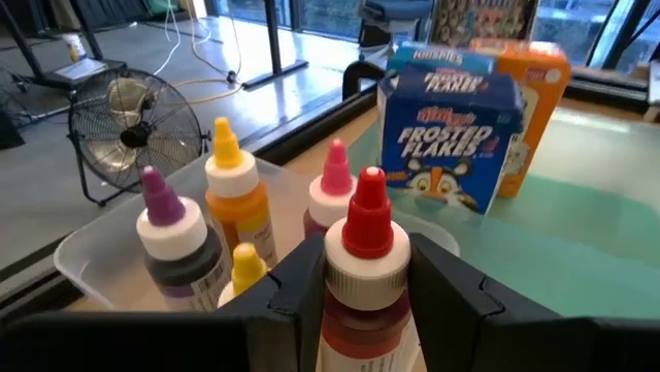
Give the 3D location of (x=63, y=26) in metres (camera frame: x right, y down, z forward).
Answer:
(-2.573, -1.553, 3.150)

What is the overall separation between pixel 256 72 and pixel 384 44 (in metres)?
1.20

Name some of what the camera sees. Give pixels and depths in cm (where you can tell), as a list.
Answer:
- clear bin [89,257]
- blue carton [453,134]: 20.1 cm
- squeeze bottle [363,271]: 9.2 cm
- white collar [363,303]: 9.5 cm

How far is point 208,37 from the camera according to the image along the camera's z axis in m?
3.69

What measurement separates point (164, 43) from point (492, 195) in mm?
4178

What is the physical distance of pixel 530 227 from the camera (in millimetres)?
277

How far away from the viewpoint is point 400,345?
112 millimetres

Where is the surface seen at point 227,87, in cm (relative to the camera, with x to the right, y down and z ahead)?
(-84.3, -81.3, 265.0)

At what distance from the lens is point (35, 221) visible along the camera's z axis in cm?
146.7

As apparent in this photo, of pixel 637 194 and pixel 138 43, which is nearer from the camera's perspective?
pixel 637 194

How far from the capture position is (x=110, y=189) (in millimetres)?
1609

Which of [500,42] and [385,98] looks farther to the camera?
[500,42]

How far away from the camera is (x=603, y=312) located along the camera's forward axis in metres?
0.20

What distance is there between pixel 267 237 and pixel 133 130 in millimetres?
1448

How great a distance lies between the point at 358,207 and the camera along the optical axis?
8.9cm

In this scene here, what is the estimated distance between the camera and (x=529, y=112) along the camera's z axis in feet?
0.85

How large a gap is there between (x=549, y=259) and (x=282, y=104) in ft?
7.76

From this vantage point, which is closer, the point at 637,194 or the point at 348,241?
the point at 348,241
